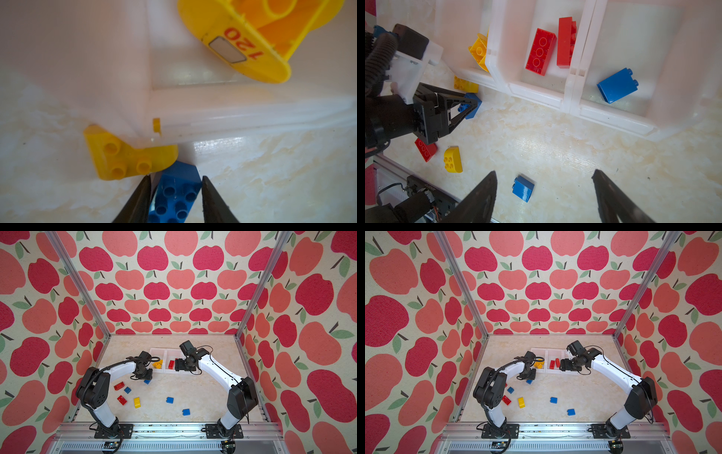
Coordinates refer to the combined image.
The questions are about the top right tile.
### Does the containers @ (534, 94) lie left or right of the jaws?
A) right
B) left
B) left

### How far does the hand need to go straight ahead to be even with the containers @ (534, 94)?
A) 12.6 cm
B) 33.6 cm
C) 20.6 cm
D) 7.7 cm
A) 12.6 cm

